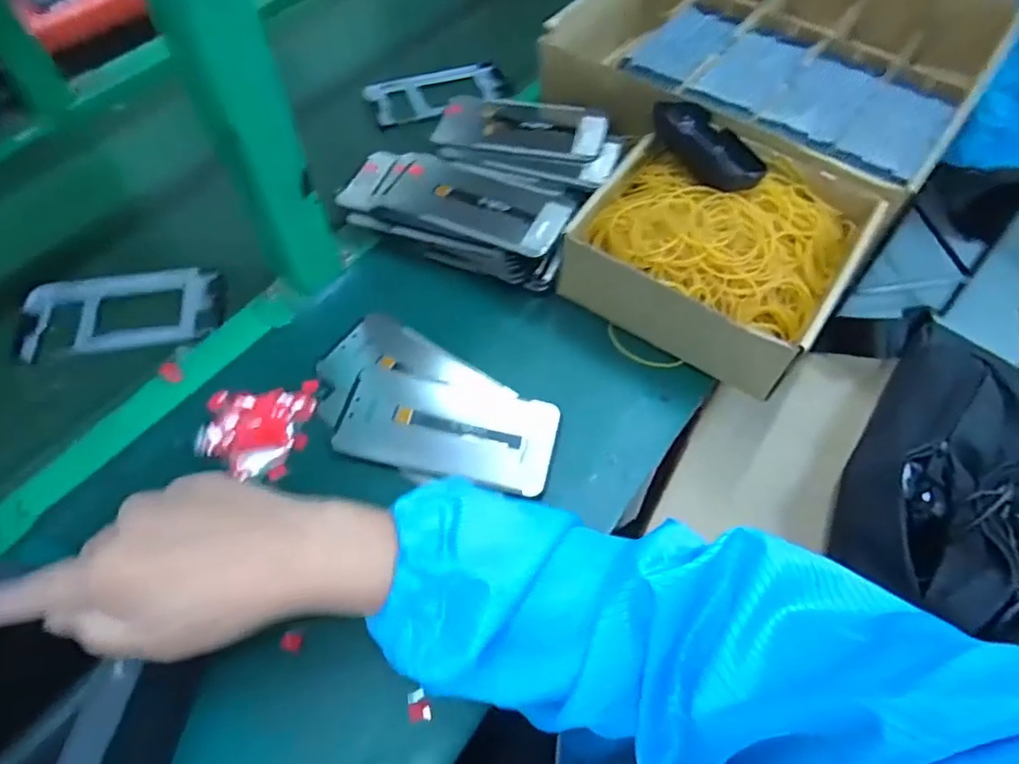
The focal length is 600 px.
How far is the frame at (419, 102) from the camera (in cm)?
68.1
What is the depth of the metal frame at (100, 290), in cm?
51.7
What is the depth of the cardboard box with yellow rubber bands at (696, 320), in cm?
48.9
